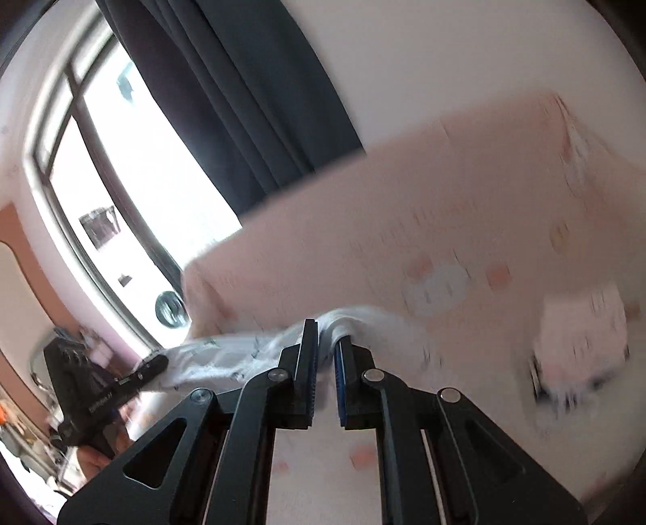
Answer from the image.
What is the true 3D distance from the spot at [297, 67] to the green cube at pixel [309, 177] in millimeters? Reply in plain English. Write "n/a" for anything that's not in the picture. n/a
